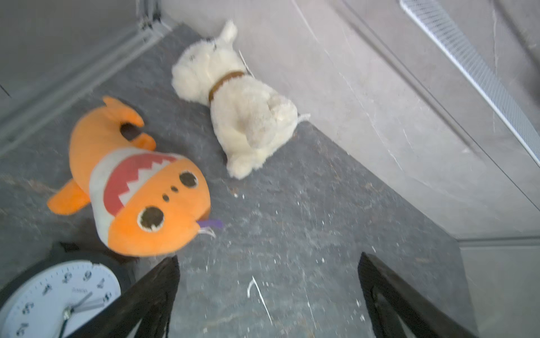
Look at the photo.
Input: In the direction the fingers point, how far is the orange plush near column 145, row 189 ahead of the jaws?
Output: ~0.099 m.
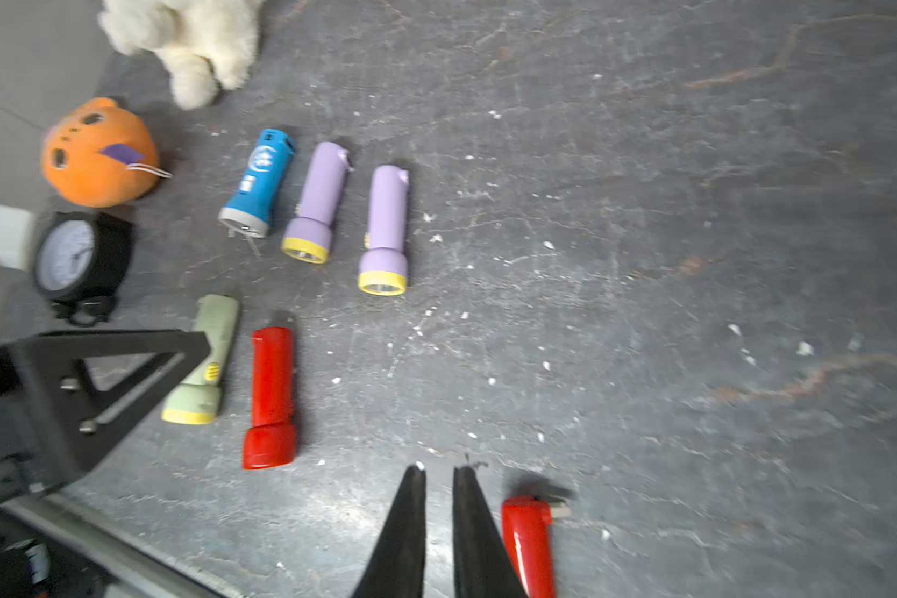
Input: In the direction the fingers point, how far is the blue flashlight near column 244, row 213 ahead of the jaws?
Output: ~0.307 m.
